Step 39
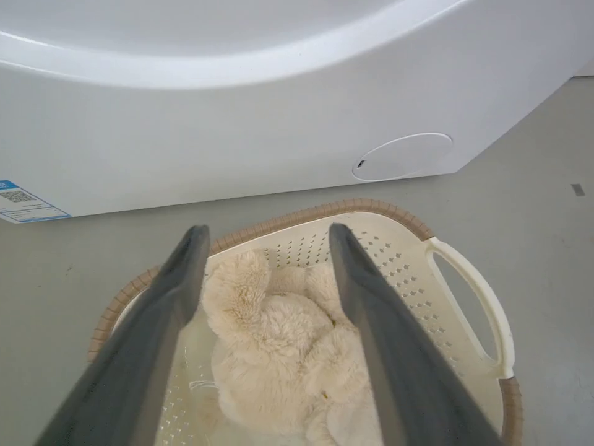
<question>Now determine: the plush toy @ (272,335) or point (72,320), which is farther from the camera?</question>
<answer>Of the pair the plush toy @ (272,335) and point (72,320), the one farther out is point (72,320).</answer>
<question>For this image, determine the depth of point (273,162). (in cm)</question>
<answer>Point (273,162) has a depth from the camera of 32.6 cm.</answer>
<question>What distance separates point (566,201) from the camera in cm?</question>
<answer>Relative to the camera, point (566,201) sits at a depth of 48.2 cm.</answer>
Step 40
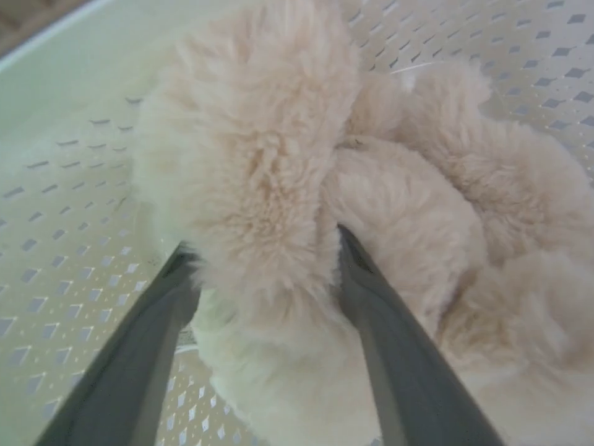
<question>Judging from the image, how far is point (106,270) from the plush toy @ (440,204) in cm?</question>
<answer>Measured point to point, point (106,270) and the plush toy @ (440,204) are 15.3 cm apart.</answer>
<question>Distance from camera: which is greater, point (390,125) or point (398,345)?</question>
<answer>Comparing how far point (390,125) and point (398,345) are from the camera, the farther is point (390,125).</answer>
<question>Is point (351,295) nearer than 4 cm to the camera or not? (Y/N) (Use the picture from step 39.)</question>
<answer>N.</answer>
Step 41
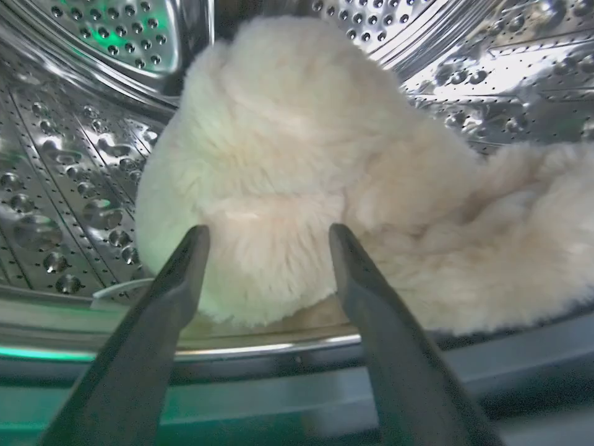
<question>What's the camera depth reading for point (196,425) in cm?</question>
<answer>Point (196,425) has a depth from the camera of 9.4 cm.</answer>
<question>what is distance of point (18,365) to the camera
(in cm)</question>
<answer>Looking through the camera, point (18,365) is about 7.5 cm away.</answer>
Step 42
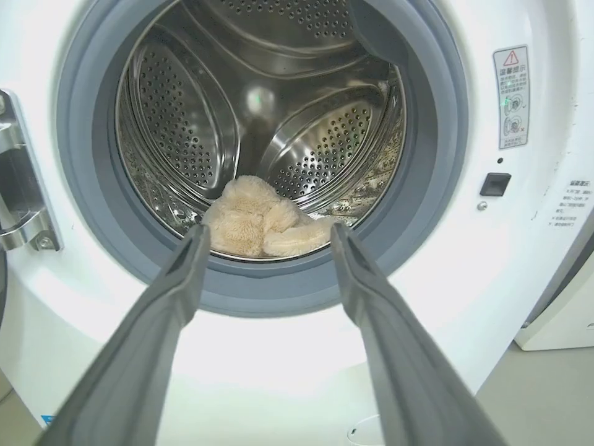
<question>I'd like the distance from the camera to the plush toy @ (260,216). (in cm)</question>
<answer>The distance from the camera to the plush toy @ (260,216) is 42.8 cm.</answer>
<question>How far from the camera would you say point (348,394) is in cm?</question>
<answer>The distance between the lens and point (348,394) is 40.0 cm.</answer>
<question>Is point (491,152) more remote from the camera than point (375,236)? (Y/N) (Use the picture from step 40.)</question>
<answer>Y.</answer>
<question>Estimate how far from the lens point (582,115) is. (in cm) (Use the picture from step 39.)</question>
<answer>Point (582,115) sits 54.4 cm from the camera.</answer>
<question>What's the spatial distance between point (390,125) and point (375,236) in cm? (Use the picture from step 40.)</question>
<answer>The distance of point (390,125) from point (375,236) is about 7.5 cm.</answer>
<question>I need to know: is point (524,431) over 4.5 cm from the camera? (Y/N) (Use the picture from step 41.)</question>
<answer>Y.</answer>
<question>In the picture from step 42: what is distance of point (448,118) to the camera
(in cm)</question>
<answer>Looking through the camera, point (448,118) is about 24.5 cm away.</answer>
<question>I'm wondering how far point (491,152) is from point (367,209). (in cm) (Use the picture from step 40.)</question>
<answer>The estimated distance from point (491,152) to point (367,209) is 7.8 cm.</answer>
